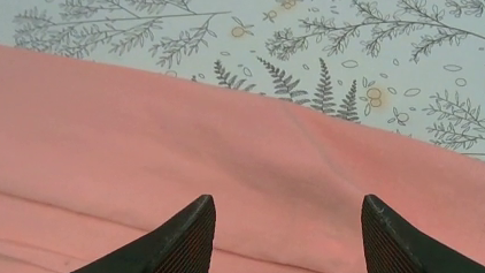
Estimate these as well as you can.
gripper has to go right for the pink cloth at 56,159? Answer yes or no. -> no
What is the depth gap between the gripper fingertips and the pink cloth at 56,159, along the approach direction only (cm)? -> 10.0 centimeters
